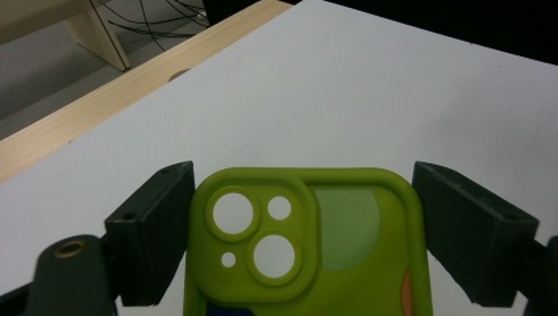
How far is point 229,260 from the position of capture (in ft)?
0.254

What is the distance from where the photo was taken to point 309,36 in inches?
15.21

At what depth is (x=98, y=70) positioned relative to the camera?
154.8 centimetres

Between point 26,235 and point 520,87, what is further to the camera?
point 520,87

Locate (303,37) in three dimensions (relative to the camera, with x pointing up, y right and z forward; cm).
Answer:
(16.4, 3.3, 38.6)

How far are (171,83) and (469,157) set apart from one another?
12.59 inches

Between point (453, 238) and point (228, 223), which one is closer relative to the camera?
point (453, 238)

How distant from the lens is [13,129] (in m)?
1.290

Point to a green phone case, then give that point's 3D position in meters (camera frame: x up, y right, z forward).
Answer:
(308, 242), at (-0.023, 0.008, 0.079)

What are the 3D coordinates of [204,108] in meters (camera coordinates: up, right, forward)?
(0.053, -0.079, 0.305)

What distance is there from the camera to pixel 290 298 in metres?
0.076

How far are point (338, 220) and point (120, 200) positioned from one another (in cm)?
21.6

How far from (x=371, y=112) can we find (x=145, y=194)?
0.846ft

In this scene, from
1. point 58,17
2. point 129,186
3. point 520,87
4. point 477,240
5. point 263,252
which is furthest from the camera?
point 58,17

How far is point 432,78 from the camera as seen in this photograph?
31.3cm

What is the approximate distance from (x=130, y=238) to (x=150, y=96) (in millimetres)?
299

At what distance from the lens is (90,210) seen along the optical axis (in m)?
0.232

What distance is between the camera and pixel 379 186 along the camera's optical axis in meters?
0.084
